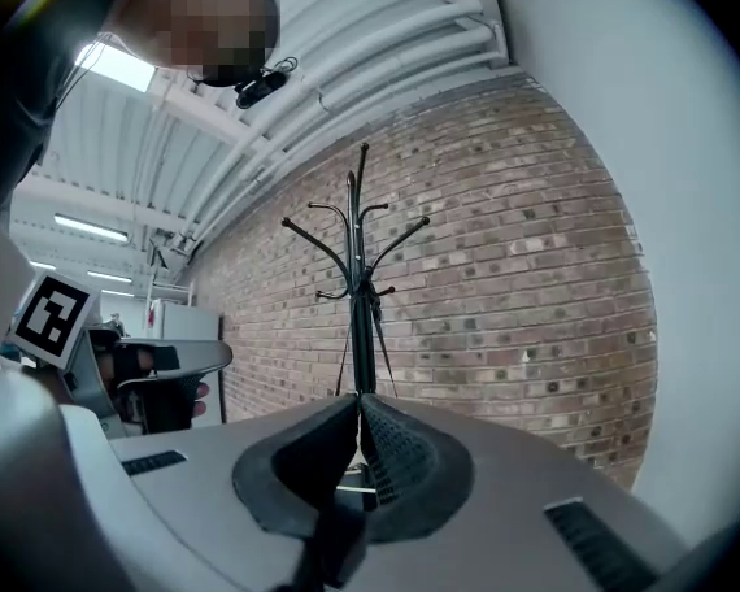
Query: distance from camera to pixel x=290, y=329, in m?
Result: 1.051
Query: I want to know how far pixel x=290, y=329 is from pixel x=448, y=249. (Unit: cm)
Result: 89.9
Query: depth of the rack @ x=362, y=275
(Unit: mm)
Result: 491
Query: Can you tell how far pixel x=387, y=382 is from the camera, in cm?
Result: 73.1
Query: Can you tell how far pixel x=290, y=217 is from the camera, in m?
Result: 1.224
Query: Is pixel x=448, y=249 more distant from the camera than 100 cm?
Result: no
